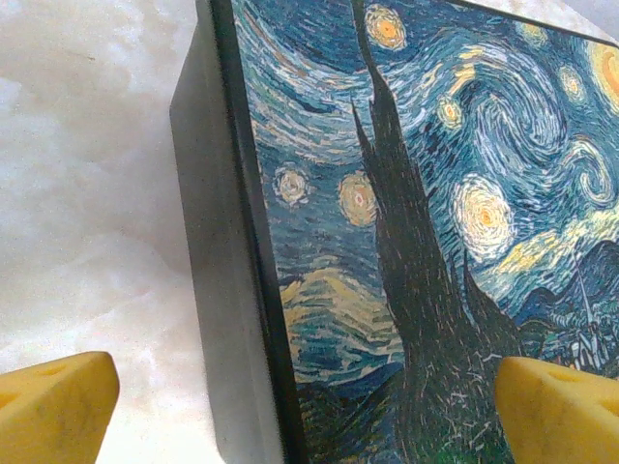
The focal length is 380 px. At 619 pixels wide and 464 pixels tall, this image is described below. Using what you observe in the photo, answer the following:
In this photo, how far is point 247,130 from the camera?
98 mm

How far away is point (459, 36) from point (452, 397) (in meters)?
0.13

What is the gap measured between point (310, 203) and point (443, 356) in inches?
2.46

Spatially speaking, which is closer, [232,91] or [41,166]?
[232,91]

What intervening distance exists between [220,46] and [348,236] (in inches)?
2.42

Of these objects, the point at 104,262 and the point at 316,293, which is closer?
the point at 316,293

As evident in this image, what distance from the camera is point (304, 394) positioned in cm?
9.3

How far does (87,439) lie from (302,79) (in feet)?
0.34

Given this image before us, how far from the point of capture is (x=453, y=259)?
124mm

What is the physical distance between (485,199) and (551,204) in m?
0.04

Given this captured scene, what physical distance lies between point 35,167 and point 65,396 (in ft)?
0.36

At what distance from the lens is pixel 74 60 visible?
162 millimetres

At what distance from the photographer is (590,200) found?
170mm

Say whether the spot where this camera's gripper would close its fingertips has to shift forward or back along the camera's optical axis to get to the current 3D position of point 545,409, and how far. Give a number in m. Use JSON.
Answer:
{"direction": "back", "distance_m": 0.017}

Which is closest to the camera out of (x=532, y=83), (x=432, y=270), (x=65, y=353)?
(x=432, y=270)

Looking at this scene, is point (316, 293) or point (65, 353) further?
point (65, 353)

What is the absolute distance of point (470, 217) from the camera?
0.430ft

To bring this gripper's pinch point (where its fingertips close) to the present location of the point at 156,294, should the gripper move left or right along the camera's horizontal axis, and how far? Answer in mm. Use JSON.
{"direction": "left", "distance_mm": 63}

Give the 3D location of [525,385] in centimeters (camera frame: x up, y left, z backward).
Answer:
(-3.3, -4.9, -8.2)

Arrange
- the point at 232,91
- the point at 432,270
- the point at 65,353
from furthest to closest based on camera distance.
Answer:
1. the point at 65,353
2. the point at 432,270
3. the point at 232,91

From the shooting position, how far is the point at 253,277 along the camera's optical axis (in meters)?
0.09

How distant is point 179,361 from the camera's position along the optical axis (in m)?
0.16

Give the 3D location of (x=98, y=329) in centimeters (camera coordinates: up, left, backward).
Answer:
(-3.7, 8.1, -14.9)

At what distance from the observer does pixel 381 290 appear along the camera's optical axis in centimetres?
10.9

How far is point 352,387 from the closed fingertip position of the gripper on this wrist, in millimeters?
15

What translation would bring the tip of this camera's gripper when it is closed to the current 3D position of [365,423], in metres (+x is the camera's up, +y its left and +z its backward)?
(-0.015, -0.016, -0.006)

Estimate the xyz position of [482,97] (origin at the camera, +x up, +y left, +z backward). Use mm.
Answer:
(53, -69, -145)
